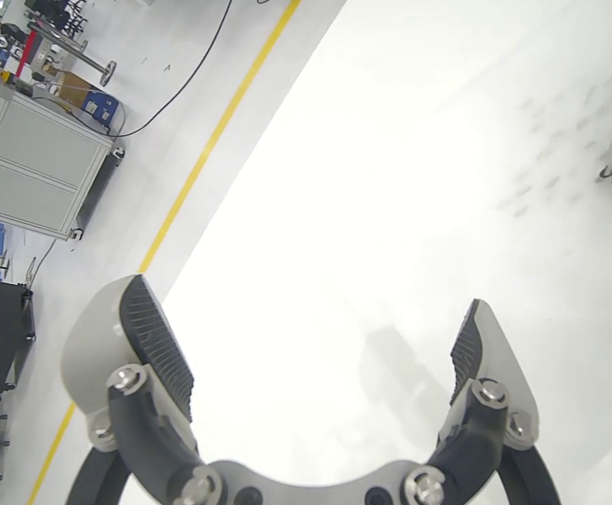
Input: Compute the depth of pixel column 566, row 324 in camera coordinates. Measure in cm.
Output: Roughly 16.7 centimeters.
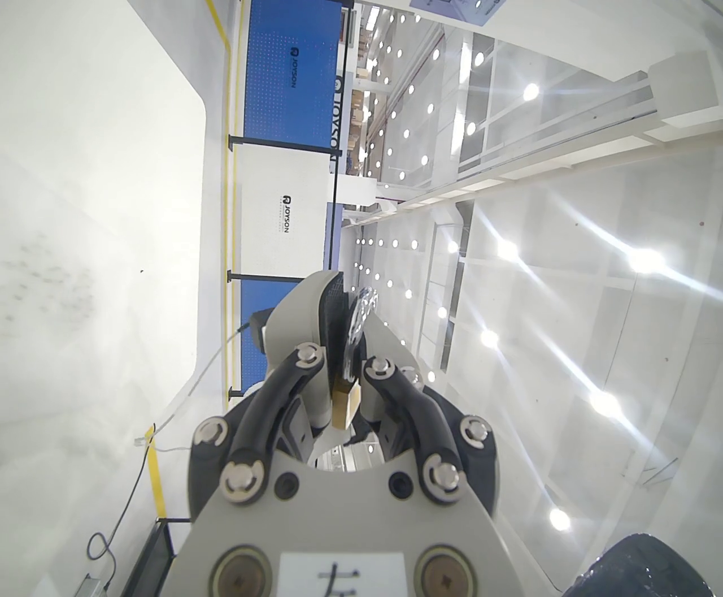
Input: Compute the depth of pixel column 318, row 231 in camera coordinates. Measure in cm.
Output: Roughly 304.4 centimeters.
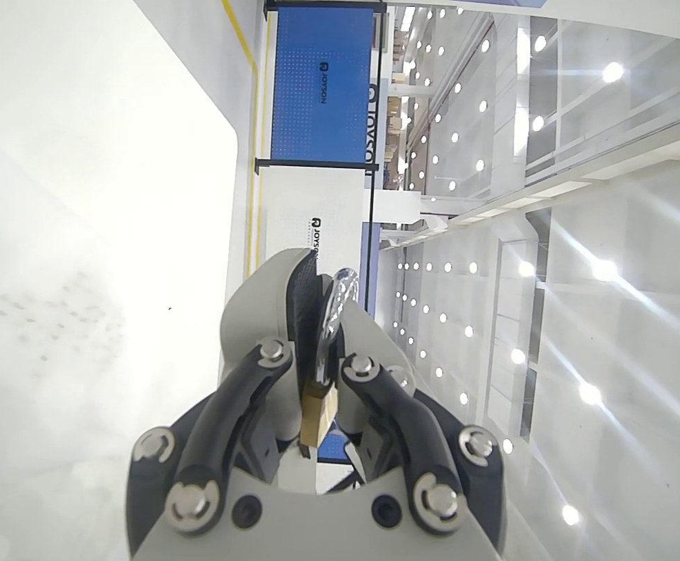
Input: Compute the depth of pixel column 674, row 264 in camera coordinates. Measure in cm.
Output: Roughly 342.1 centimeters.
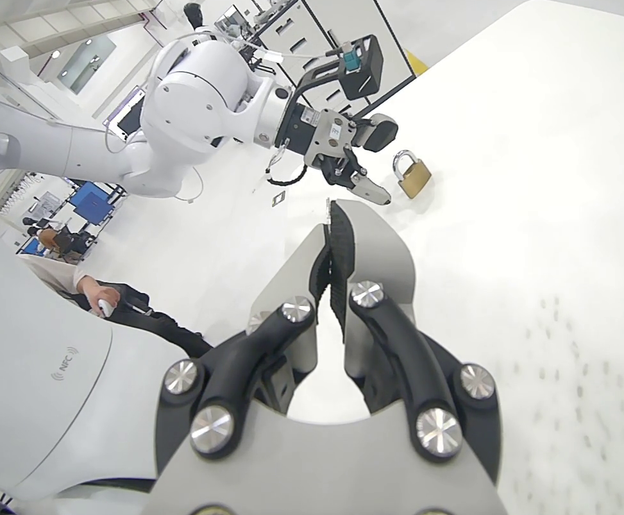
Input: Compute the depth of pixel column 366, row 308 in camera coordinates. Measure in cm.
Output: Roughly 8.6 centimeters.
